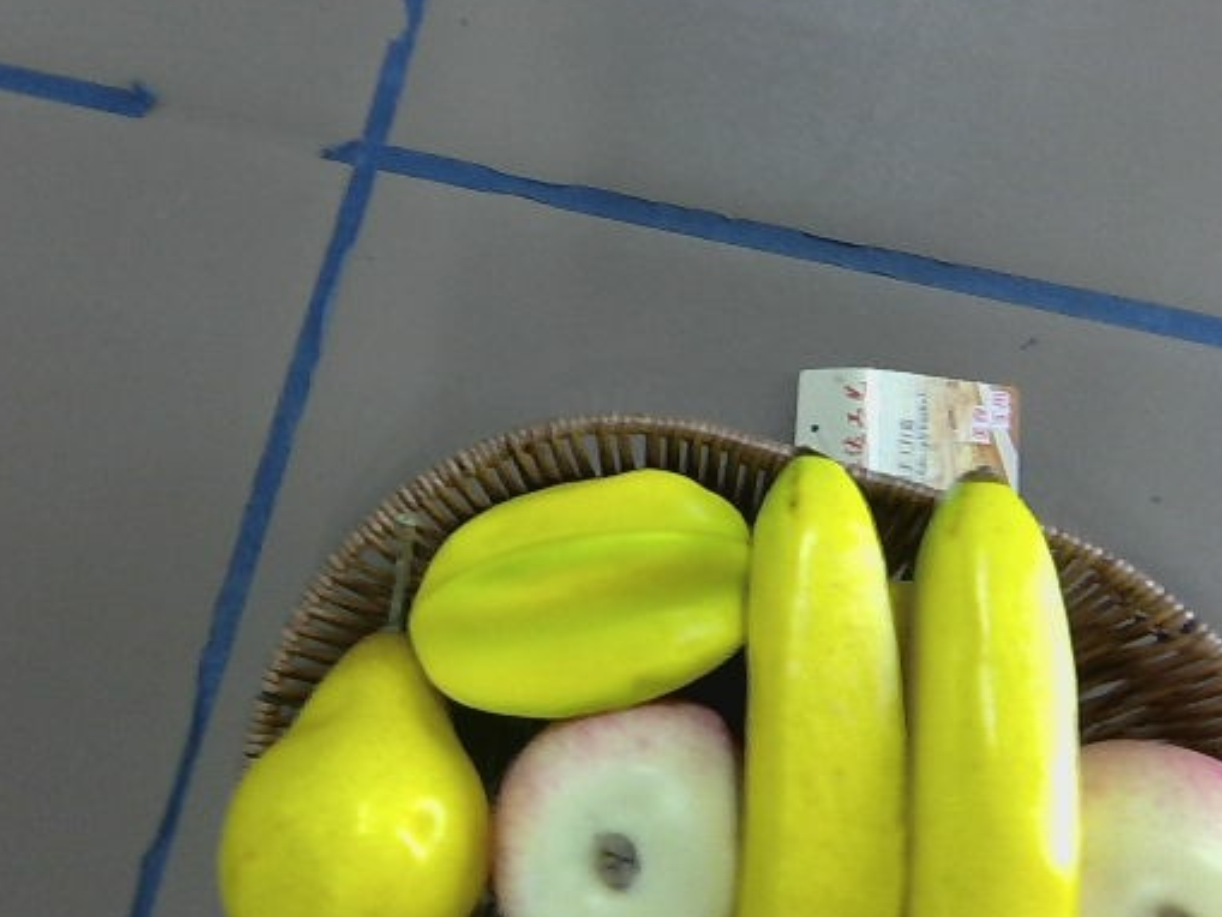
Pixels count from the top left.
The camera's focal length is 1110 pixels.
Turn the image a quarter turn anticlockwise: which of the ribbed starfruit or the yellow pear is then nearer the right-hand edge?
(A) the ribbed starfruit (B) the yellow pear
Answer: (B) the yellow pear
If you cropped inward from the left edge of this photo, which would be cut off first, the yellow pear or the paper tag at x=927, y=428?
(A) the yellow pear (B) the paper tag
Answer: (A) the yellow pear
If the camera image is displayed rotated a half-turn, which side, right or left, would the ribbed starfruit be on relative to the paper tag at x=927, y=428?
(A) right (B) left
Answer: (A) right
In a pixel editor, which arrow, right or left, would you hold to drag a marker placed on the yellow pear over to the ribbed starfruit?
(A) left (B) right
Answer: (B) right
